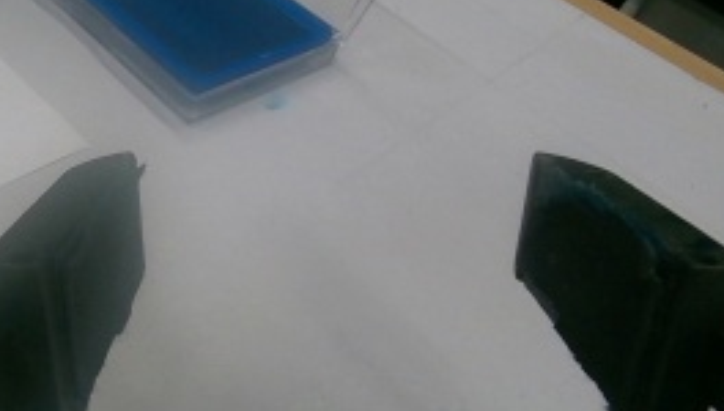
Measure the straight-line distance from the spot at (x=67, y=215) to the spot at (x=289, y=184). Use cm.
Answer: 14.1 cm
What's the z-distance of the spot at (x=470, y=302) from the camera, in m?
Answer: 0.207 m
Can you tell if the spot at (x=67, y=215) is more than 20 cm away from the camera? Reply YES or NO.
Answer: NO
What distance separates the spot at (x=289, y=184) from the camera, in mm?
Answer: 214 mm
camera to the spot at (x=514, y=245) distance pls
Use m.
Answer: 0.235 m
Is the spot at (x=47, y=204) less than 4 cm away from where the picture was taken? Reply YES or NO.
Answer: NO
